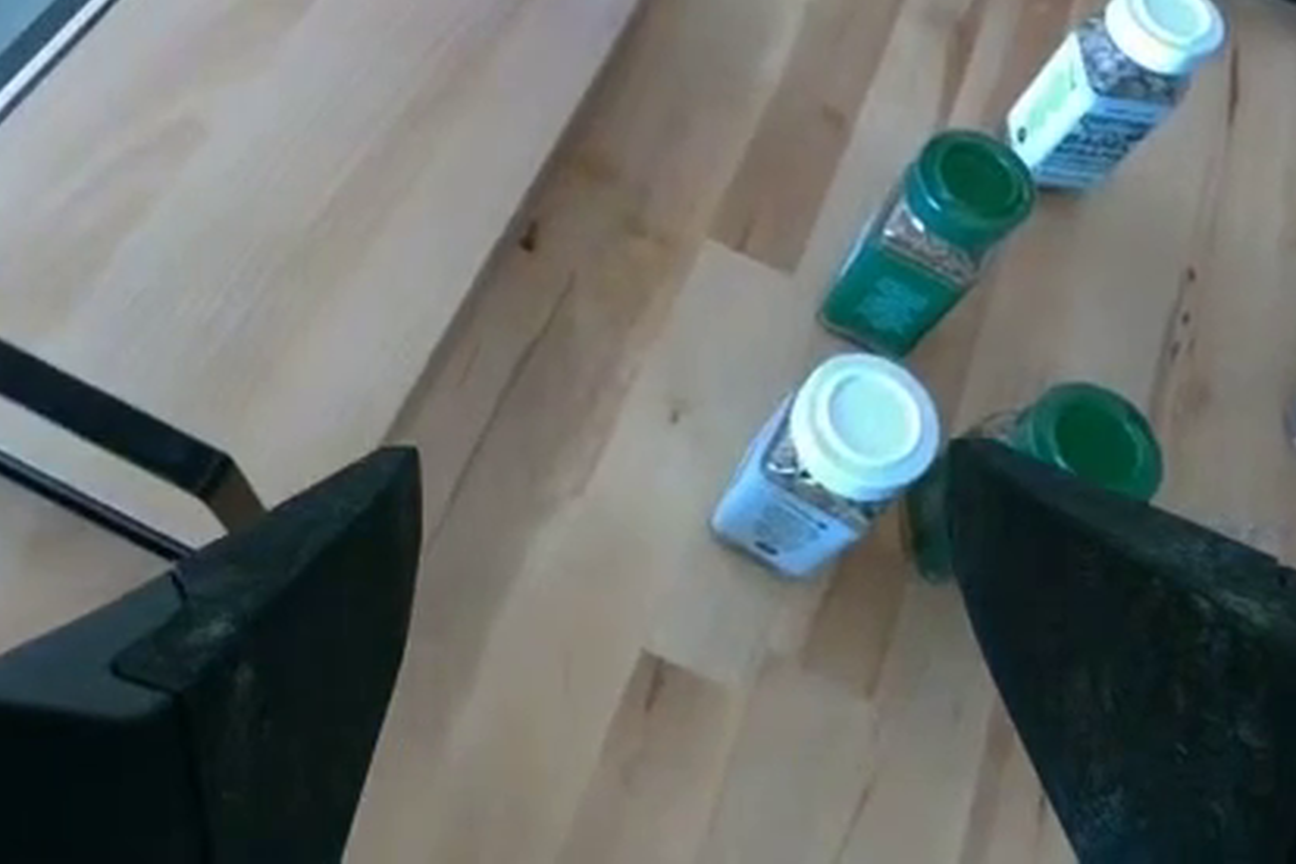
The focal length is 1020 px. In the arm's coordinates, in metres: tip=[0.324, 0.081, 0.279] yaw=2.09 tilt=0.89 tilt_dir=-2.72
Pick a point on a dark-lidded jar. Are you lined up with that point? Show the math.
Dark-lidded jar: pixel (959, 205)
Where the gripper would land if it went straight down: (518, 776)
Offset right in the picture ≈ 0.146 m
Offset up in the picture ≈ 0.176 m
Picture right, in the arm's axes = (cos(yaw), sin(yaw)) = (cos(2.09), sin(2.09)) = (-0.496, 0.868)
Picture up, in the arm's axes = (-sin(yaw), cos(yaw)) = (-0.868, -0.496)
Move = offset right · picture right + offset up · picture up = 0.146 · (-0.496, 0.868) + 0.176 · (-0.868, -0.496) = (-0.225, 0.039) m
Target = tip + move = (0.324, 0.081) + (-0.225, 0.039) = (0.099, 0.120) m
Distance to move = √((-0.225)² + 0.039²) = 0.228 m
Lined up (within 0.02 m)? 0.228 ≥ 0.02, so no
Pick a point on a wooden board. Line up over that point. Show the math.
Wooden board: pixel (220, 223)
Where the gripper would land if it went straight down: (518, 776)
Offset right in the picture ≈ -0.123 m
Offset up in the picture ≈ 0.186 m
Picture right, in the arm's axes = (cos(yaw), sin(yaw)) = (cos(2.09), sin(2.09)) = (-0.496, 0.868)
Picture up, in the arm's axes = (-sin(yaw), cos(yaw)) = (-0.868, -0.496)
Move = offset right · picture right + offset up · picture up = -0.123 · (-0.496, 0.868) + 0.186 · (-0.868, -0.496) = (-0.100, -0.199) m
Target = tip + move = (0.324, 0.081) + (-0.100, -0.199) = (0.224, -0.118) m
Distance to move = √((-0.100)² + (-0.199)²) = 0.223 m
Lined up before moving (within 0.02 m)? 0.223 ≥ 0.02, so no
